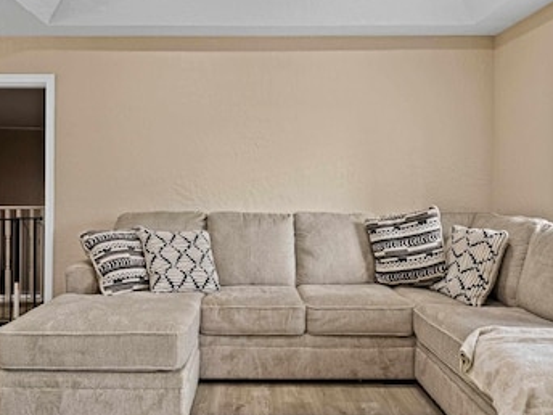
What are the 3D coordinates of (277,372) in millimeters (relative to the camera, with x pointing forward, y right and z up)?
(3213, -1, -964)

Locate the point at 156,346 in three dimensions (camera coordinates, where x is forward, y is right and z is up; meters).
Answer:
(2.50, -0.56, -0.64)

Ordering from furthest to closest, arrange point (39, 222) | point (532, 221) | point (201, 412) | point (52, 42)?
point (39, 222) > point (52, 42) > point (532, 221) > point (201, 412)

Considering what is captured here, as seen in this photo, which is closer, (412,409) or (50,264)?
(412,409)

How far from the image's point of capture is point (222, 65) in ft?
13.6

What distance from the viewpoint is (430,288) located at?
12.0 feet

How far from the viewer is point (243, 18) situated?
3.78m

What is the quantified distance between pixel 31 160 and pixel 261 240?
21.8ft

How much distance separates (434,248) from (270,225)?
111cm

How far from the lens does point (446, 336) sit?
2710 millimetres

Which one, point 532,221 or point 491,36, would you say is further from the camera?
point 491,36

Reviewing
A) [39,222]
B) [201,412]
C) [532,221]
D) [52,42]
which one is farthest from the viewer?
[39,222]

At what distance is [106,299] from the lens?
118 inches

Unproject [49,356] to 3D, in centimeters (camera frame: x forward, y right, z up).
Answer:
(246, -105, -68)

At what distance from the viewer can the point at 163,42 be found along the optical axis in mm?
4120

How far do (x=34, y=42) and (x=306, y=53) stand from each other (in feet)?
6.92

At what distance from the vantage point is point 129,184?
415cm

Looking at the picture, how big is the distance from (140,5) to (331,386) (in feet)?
9.16

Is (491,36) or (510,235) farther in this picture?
(491,36)

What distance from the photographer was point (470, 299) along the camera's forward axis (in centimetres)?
322

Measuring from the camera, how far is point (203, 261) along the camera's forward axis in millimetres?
3479

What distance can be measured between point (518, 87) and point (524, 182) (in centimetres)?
69

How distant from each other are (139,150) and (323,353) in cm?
208
